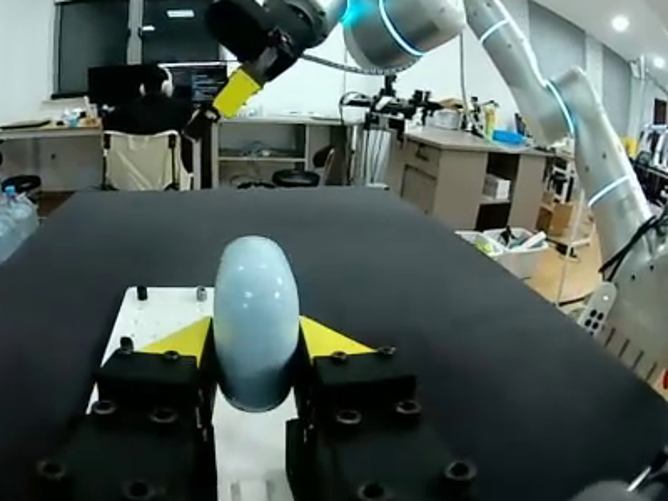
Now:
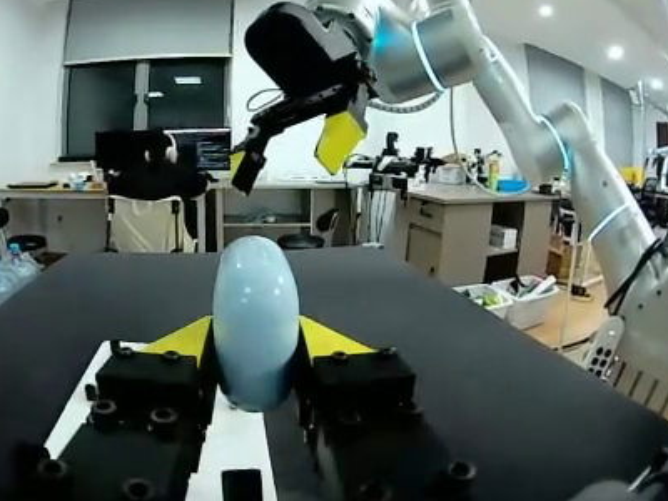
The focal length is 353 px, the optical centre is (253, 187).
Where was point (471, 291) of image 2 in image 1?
[464, 236]
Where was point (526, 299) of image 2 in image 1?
[516, 251]
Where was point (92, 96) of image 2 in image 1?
[84, 31]
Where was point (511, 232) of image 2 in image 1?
[505, 184]
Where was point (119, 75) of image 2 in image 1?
[112, 10]
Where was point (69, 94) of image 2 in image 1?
[60, 30]
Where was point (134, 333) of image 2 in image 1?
[154, 276]
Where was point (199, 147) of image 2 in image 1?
[194, 81]
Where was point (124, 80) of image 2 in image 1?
[117, 15]
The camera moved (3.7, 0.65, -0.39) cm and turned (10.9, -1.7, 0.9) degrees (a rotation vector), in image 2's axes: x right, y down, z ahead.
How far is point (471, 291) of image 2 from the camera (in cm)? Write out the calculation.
In image 1: (464, 236)
Lens distortion: too large to triangulate
Depth by eye ≈ 155.7 cm
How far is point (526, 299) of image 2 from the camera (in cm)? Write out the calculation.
In image 1: (516, 251)
Lens distortion: too large to triangulate
Depth by eye ≈ 129.8 cm
